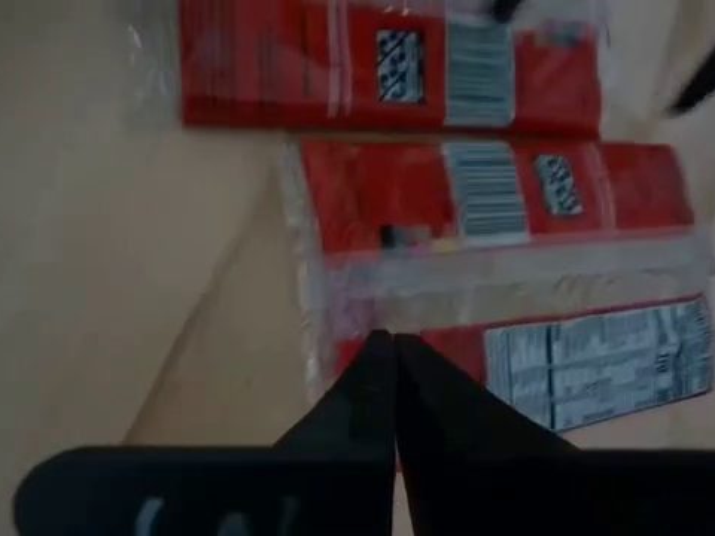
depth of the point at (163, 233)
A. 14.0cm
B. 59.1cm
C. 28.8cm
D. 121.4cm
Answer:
A. 14.0cm
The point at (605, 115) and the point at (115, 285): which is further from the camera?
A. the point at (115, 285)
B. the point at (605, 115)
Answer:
B. the point at (605, 115)
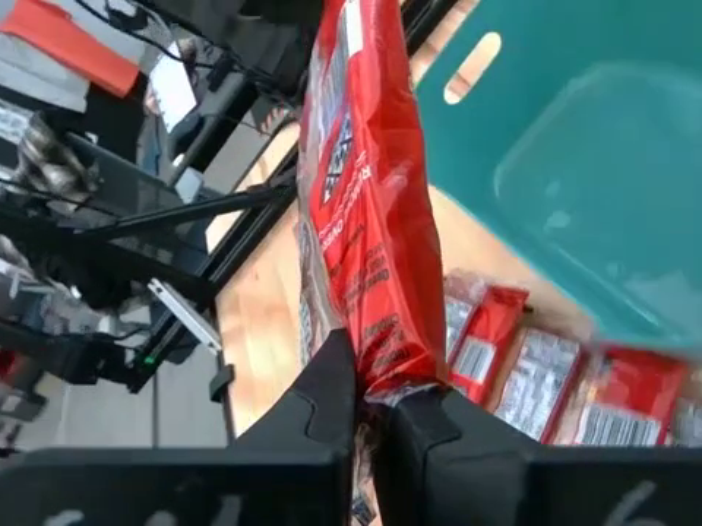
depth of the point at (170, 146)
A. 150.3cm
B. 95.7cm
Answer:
B. 95.7cm
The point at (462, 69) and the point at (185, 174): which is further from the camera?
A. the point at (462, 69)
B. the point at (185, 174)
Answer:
B. the point at (185, 174)
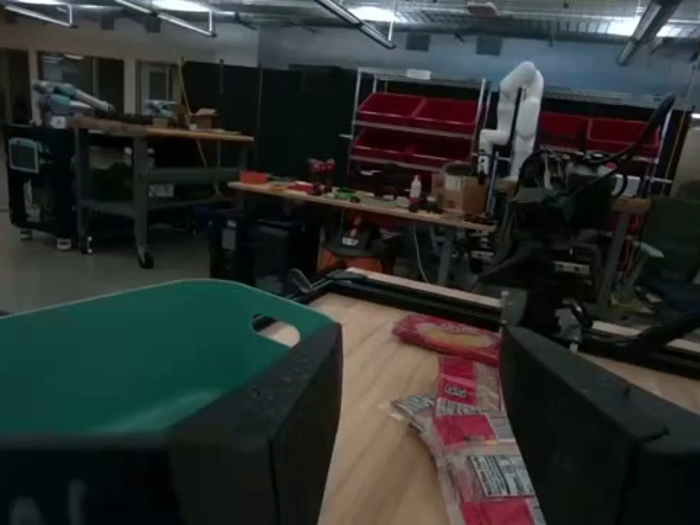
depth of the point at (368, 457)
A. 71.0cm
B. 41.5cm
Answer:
B. 41.5cm
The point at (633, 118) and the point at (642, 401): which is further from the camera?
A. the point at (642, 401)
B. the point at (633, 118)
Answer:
B. the point at (633, 118)
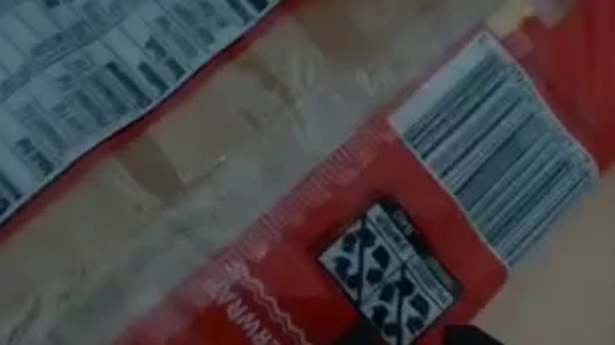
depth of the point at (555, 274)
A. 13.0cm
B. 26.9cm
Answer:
A. 13.0cm
